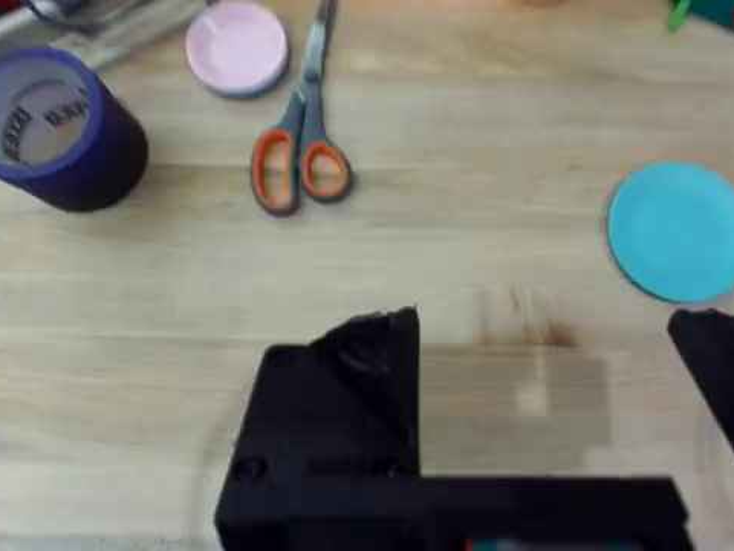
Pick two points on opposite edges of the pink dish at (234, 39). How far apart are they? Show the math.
Real span ~ 8.0 cm
Edge pixels: (187, 48), (286, 48)
Span in pixels = 286 - 187 = 99 px
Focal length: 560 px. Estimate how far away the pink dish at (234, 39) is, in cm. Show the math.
Depth = focal length * real span / span in pixels = 560 * 8.0 / 99 = 45.3 cm
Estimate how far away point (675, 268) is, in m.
0.432
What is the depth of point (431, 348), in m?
0.418
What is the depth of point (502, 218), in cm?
44.1
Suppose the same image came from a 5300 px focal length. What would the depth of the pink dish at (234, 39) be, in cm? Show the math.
Depth = focal length * real span / span in pixels = 5300 * 8.0 / 99 = 428.3 cm
